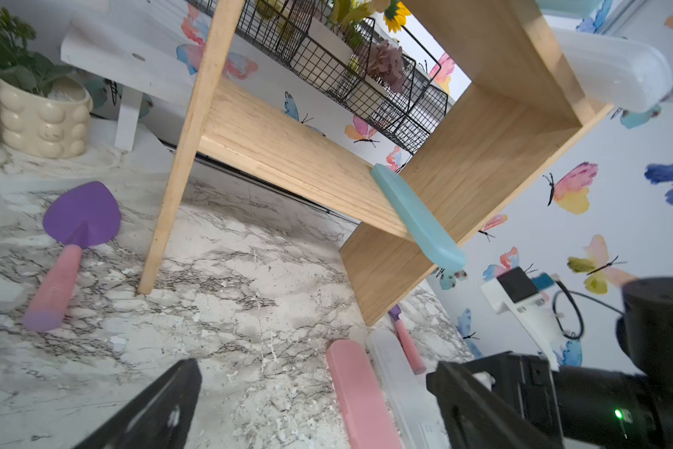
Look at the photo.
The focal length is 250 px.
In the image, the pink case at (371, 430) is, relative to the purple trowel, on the right.
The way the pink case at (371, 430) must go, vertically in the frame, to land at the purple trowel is up.
